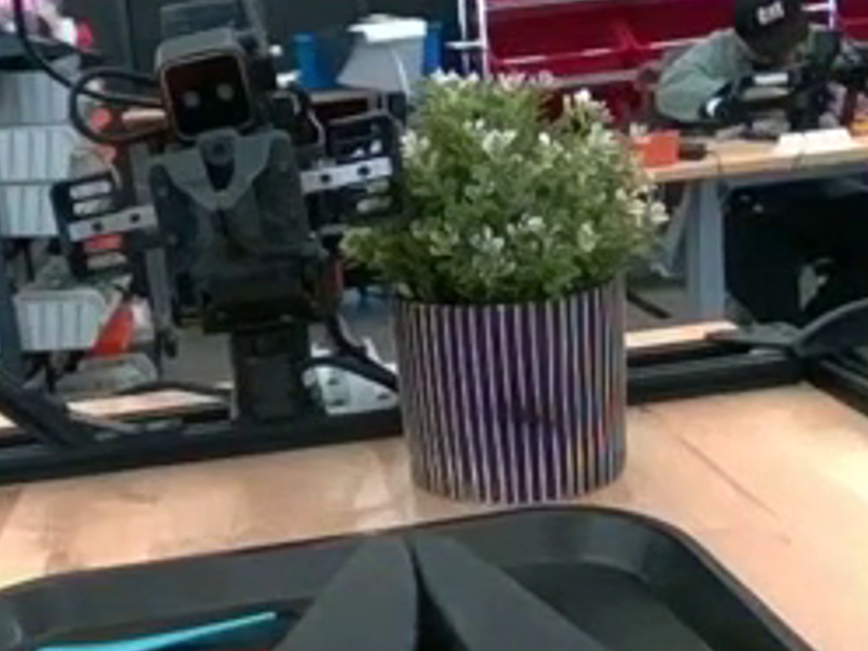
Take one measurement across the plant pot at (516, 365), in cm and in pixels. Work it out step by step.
Physical span ≈ 11.9 cm
Edge pixels: (405, 408), (624, 386)
Span in pixels = √((624 - 405)² + (408 - 386)²) = 220 px
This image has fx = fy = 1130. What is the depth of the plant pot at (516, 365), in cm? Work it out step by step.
Depth = focal length · physical span / span in pixels = 1130 · 11.9 / 220 = 61.1 cm
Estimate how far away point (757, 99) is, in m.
2.668
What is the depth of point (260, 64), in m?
0.622
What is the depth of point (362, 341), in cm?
79.4
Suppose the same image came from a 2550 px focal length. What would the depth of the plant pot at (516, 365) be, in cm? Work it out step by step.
Depth = focal length · physical span / span in pixels = 2550 · 11.9 / 220 = 137.9 cm
